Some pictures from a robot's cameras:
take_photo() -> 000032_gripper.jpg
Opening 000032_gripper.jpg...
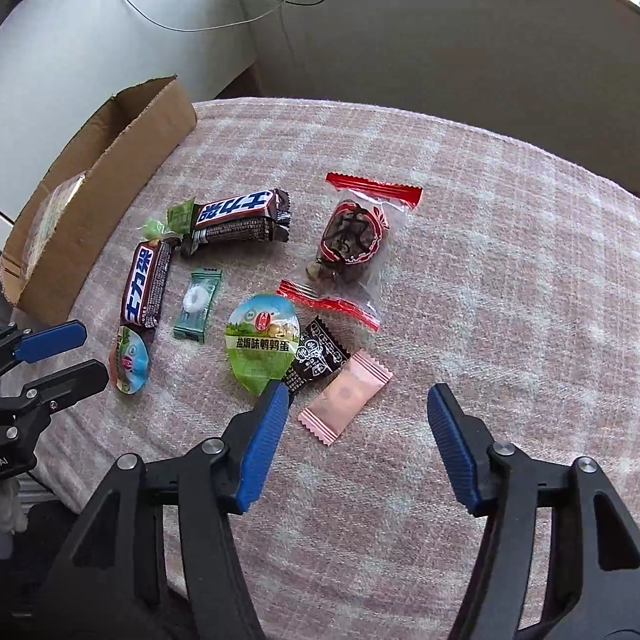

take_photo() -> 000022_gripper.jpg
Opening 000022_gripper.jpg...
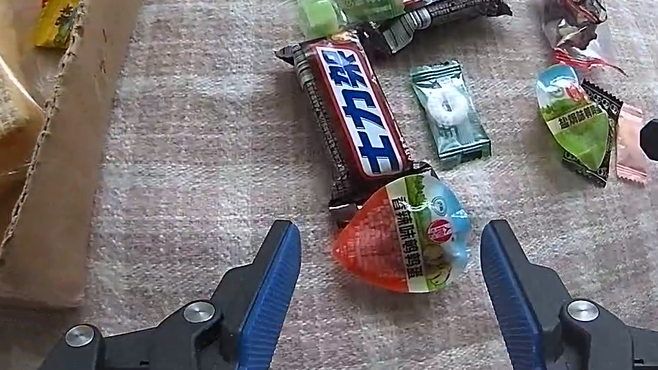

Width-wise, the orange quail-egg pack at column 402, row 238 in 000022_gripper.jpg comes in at 0.044 metres.
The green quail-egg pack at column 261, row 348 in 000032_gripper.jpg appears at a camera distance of 0.144 metres.
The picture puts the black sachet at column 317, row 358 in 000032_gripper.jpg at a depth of 0.152 metres.
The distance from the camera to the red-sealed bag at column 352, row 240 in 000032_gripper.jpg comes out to 0.147 metres.
